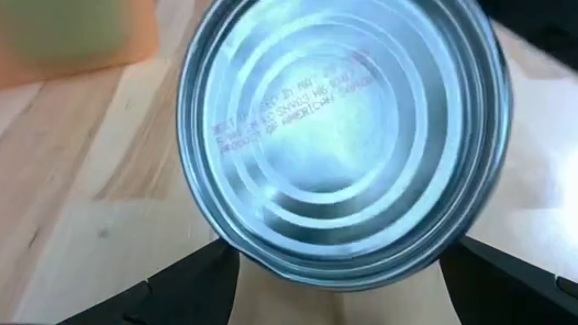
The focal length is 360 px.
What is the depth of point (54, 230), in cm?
14.4
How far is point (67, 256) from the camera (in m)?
0.14
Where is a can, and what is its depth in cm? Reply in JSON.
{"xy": [396, 160], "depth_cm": 9.7}
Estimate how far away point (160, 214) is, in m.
0.15
